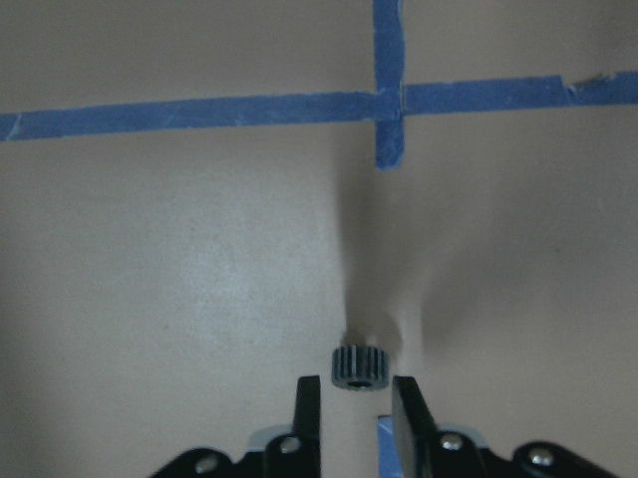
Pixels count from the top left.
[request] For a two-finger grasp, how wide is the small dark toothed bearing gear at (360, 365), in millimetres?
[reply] I'd estimate 20 millimetres.
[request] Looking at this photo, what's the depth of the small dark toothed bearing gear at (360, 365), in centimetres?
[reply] Approximately 16.3 centimetres.
